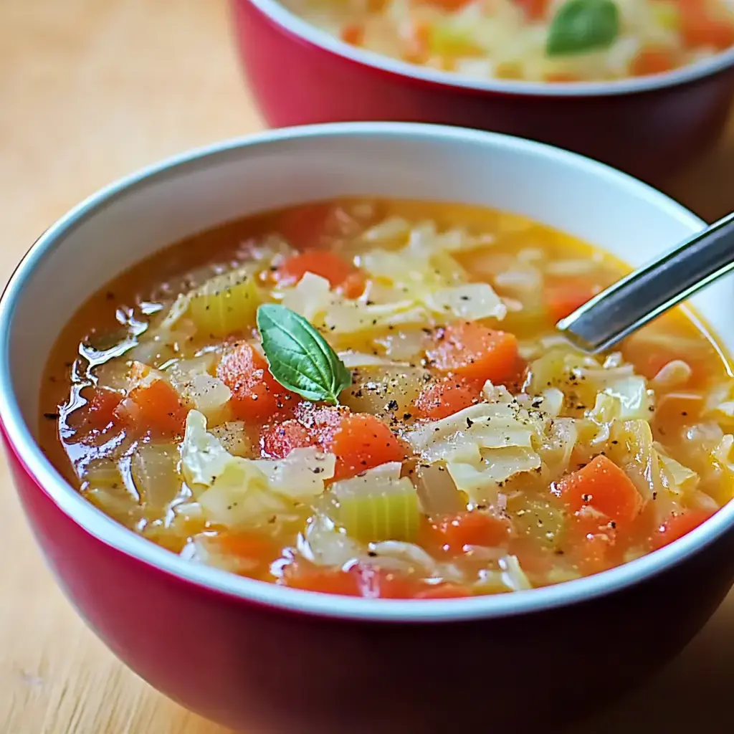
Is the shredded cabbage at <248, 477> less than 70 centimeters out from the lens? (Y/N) Y
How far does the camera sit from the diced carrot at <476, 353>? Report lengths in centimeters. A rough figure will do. Looks like 38 centimeters.
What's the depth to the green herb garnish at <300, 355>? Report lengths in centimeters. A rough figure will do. It's 36 centimeters away.
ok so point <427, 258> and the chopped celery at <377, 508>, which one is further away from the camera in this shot Probably point <427, 258>.
